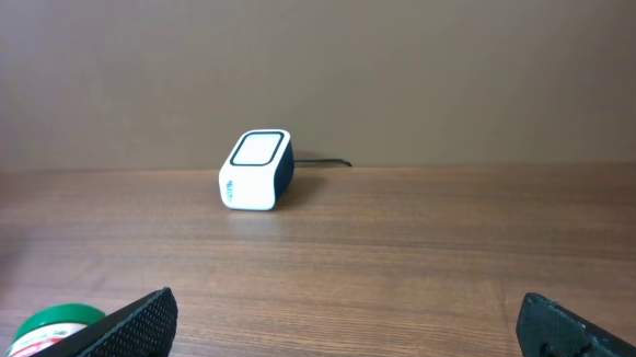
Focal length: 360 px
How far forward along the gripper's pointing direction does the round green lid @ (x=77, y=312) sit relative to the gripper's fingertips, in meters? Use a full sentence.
Ignoring sideways offset, the round green lid @ (x=77, y=312) is ahead of the fingertips along the approach axis by 0.139 m.

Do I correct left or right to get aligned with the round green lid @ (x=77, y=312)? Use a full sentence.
Horizontally, the round green lid @ (x=77, y=312) is offset from the gripper to the left.

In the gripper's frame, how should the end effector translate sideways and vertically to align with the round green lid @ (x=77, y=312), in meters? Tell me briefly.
Shift 0.218 m to the left and 0.144 m down.

